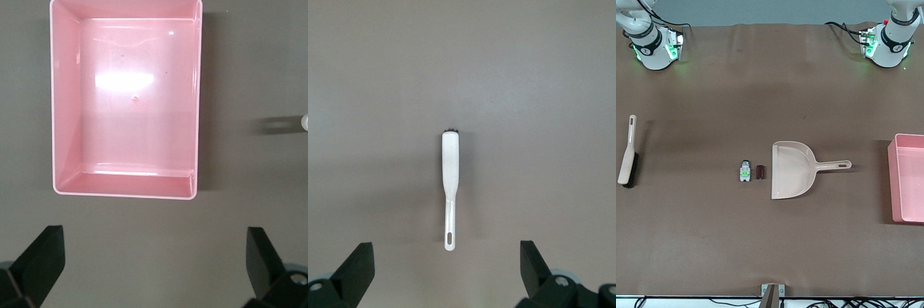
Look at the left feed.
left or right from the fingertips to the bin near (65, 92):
left
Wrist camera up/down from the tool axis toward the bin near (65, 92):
up
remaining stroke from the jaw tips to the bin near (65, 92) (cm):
40
